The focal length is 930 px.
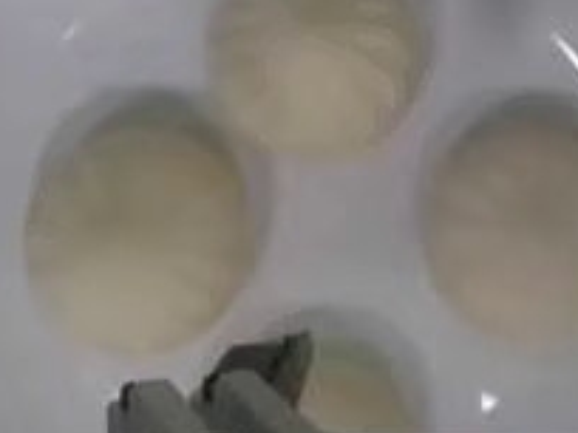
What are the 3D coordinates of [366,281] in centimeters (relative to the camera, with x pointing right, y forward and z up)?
(3.0, 35.1, -2.4)

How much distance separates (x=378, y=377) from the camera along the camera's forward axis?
0.351m

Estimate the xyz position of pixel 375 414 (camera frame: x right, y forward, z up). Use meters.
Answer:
(0.033, 0.350, -0.073)

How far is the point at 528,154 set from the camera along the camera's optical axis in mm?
342

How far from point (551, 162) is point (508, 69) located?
39 mm

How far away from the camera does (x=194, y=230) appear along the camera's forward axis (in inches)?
13.85

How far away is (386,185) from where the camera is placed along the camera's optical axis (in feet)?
1.145

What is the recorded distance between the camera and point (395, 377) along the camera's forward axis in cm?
35.1

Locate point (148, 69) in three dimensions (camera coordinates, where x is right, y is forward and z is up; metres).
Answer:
(-0.050, 0.350, 0.054)

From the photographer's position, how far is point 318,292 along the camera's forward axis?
352 millimetres

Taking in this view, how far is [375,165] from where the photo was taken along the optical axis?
0.349 m

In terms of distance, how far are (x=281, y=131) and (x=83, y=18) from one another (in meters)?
0.082

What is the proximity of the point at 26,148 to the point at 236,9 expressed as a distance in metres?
0.090

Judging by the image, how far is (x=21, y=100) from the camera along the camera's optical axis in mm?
351

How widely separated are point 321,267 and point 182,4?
11.0cm

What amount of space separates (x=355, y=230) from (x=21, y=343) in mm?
126

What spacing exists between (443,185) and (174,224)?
0.328ft

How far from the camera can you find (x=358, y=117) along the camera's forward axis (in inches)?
13.68
